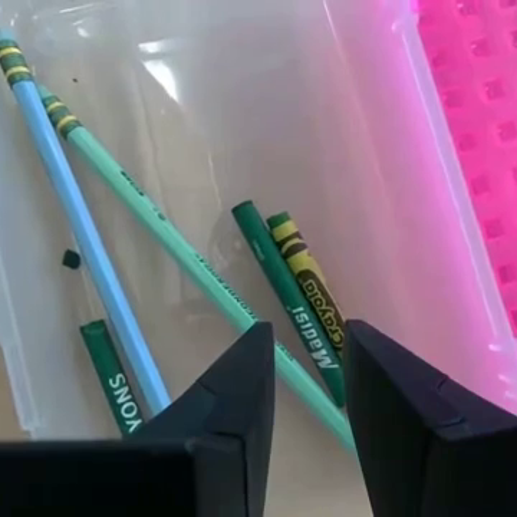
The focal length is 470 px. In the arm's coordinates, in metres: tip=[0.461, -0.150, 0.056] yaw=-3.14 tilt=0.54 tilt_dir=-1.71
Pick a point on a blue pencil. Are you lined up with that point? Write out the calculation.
Blue pencil: pixel (15, 66)
Spot straight below the gripper: (279, 340)
Offset right in the image ≈ -0.090 m
Offset up in the image ≈ 0.088 m
Image right, in the arm's axes = (cos(yaw), sin(yaw)) = (cos(-3.14), sin(-3.14)) = (-1.000, -0.002)
Image up, in the arm's axes = (-sin(yaw), cos(yaw)) = (0.002, -1.000)
Move = offset right * image right + offset up * image up = -0.090 * (-1.000, -0.002) + 0.088 * (0.002, -1.000) = (0.090, -0.088) m
Target = tip + move = (0.461, -0.150) + (0.090, -0.088) = (0.551, -0.238) m
Length of the move = sqrt(0.090^2 + (-0.088)^2) = 0.126 m
Lined up (within 0.02 m)? 0.126 >= 0.02, so no
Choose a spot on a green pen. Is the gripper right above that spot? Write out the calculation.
Green pen: pixel (254, 229)
Spot straight below the gripper: (279, 340)
Offset right in the image ≈ -0.010 m
Offset up in the image ≈ 0.036 m
Image right, in the arm's axes = (cos(yaw), sin(yaw)) = (cos(-3.14), sin(-3.14)) = (-1.000, -0.002)
Image up, in the arm's axes = (-sin(yaw), cos(yaw)) = (0.002, -1.000)
Move = offset right * image right + offset up * image up = -0.010 * (-1.000, -0.002) + 0.036 * (0.002, -1.000) = (0.010, -0.036) m
Target = tip + move = (0.461, -0.150) + (0.010, -0.036) = (0.471, -0.186) m
Length of the move = sqrt(0.010^2 + (-0.036)^2) = 0.037 m
Lined up (within 0.02 m)? 0.037 >= 0.02, so no
